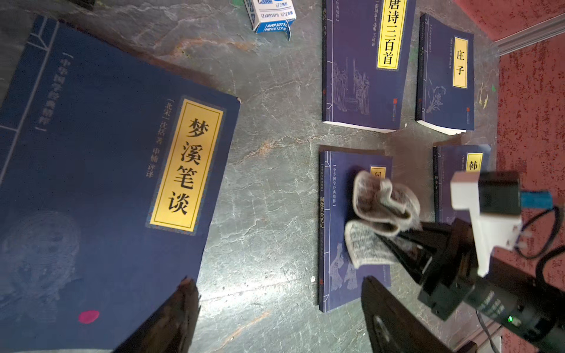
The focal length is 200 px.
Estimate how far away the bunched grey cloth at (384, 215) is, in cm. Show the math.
True span ≈ 11.4 cm
Edges: (376, 264), (391, 182)
Span in pixels = √((391 - 376)² + (264 - 182)²) = 83 px
Depth = focal length × true span / span in pixels = 200 × 11.4 / 83 = 27.5 cm
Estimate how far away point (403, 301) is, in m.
0.341
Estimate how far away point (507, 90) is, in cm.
58.9
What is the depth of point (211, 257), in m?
0.188
